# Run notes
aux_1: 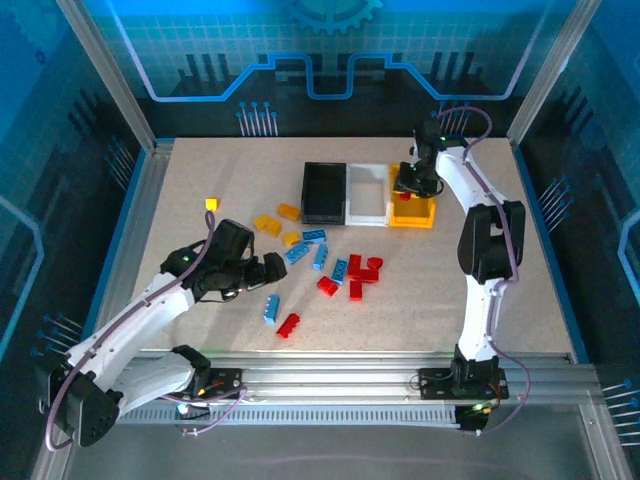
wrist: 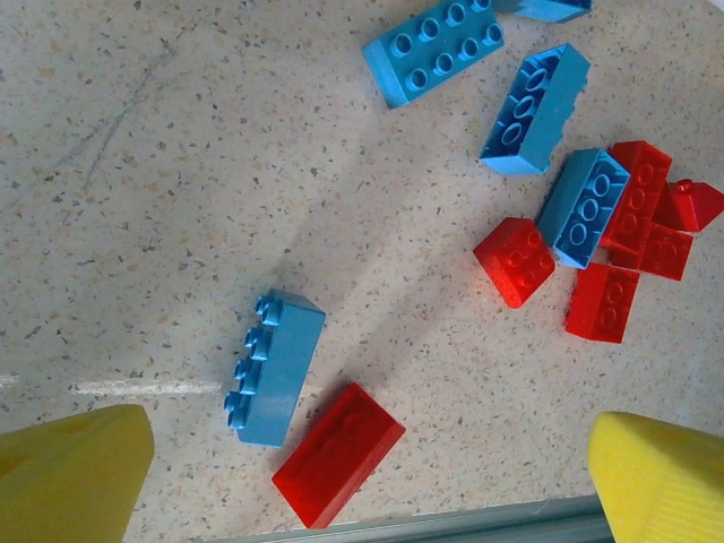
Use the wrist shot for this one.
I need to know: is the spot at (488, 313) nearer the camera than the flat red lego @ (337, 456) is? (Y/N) N.
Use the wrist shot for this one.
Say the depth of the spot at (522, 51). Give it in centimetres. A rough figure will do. 24
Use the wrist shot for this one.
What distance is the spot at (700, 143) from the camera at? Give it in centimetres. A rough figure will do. 32
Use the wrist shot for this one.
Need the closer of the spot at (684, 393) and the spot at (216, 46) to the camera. spot at (216, 46)
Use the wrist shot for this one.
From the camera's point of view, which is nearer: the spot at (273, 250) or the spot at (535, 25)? spot at (273, 250)
